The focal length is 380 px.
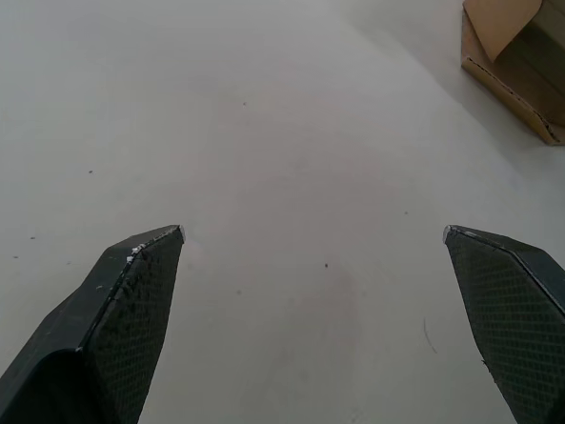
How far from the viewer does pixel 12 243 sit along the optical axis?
0.347 feet

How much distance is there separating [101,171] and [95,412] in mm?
81

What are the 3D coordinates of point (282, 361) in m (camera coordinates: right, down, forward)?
(0.000, 0.043, 0.109)

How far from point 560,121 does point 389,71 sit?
0.097 metres

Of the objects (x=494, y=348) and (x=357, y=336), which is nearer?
(x=494, y=348)

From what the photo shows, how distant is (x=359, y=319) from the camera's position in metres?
0.120

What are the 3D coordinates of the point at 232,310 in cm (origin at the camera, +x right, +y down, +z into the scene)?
(-1.5, 2.9, 11.0)

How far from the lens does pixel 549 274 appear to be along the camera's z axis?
0.218 ft

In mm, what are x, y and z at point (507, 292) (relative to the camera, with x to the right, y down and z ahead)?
(44, 16, 73)

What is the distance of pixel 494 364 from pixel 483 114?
141 mm

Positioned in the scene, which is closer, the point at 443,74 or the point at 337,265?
the point at 337,265

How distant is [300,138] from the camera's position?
0.146 metres

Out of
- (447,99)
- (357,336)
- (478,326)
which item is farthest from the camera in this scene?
(447,99)

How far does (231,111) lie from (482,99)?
128mm

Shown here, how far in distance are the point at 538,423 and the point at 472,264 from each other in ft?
0.111

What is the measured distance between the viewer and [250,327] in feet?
0.361

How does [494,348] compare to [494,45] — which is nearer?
[494,348]

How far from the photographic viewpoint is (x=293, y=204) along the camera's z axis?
0.133m

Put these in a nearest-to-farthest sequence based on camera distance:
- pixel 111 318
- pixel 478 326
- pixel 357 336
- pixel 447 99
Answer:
1. pixel 111 318
2. pixel 478 326
3. pixel 357 336
4. pixel 447 99

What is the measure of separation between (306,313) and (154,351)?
52 mm

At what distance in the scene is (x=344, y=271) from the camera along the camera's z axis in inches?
4.98

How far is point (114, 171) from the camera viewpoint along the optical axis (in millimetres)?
122

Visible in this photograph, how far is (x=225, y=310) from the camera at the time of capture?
4.31 inches
